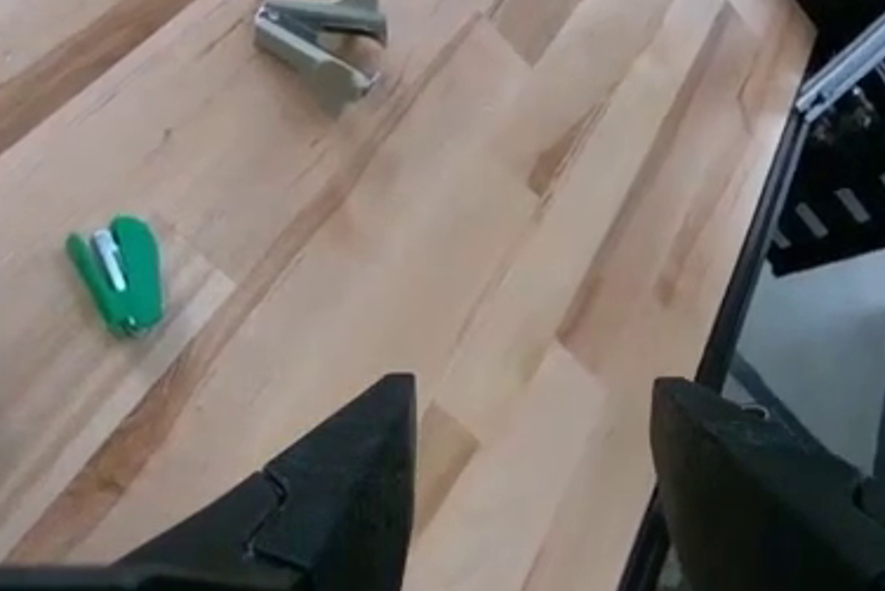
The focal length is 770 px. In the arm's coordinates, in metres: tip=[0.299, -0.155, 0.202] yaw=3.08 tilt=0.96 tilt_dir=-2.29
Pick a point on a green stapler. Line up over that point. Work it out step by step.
Green stapler: pixel (121, 276)
Going straight down, the gripper lands at: (101, 502)
Offset right in the picture ≈ -0.010 m (as if seen from straight overhead; perspective puts the point's pixel right of the landing spot)
Offset up in the picture ≈ 0.072 m
Picture right, in the arm's axes = (cos(yaw), sin(yaw)) = (cos(3.08), sin(3.08)) = (-0.998, 0.062)
Picture up, in the arm's axes = (-sin(yaw), cos(yaw)) = (-0.062, -0.998)
Move = offset right × picture right + offset up × picture up = -0.010 × (-0.998, 0.062) + 0.072 × (-0.062, -0.998) = (0.006, -0.072) m
New position = tip + move = (0.299, -0.155) + (0.006, -0.072) = (0.305, -0.227) m
Length of the move = √(0.006² + (-0.072)²) = 0.072 m
Already lined up (within 0.02 m)? 0.072 ≥ 0.02, so no
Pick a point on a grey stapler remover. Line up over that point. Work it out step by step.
Grey stapler remover: pixel (318, 24)
Going straight down, the gripper lands at: (101, 502)
Offset right in the picture ≈ 0.050 m
Offset up in the picture ≈ 0.200 m
Picture right, in the arm's axes = (cos(yaw), sin(yaw)) = (cos(3.08), sin(3.08)) = (-0.998, 0.062)
Picture up, in the arm's axes = (-sin(yaw), cos(yaw)) = (-0.062, -0.998)
Move = offset right × picture right + offset up × picture up = 0.050 × (-0.998, 0.062) + 0.200 × (-0.062, -0.998) = (-0.062, -0.197) m
New position = tip + move = (0.299, -0.155) + (-0.062, -0.197) = (0.237, -0.352) m
Length of the move = √((-0.062)² + (-0.197)²) = 0.207 m
Already lined up (within 0.02 m)? 0.207 ≥ 0.02, so no
